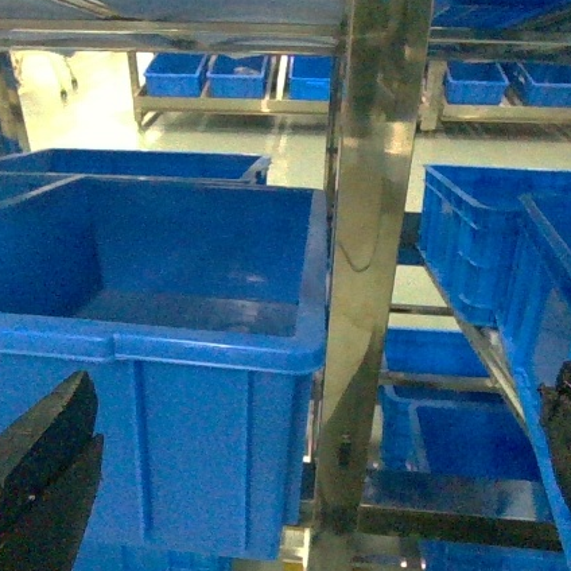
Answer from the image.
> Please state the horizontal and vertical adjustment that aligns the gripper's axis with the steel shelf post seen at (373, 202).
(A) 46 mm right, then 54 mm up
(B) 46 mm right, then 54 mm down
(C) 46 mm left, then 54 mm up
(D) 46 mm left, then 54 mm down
(B)
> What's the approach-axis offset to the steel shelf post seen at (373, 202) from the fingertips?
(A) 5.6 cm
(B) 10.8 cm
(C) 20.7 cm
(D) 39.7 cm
(C)
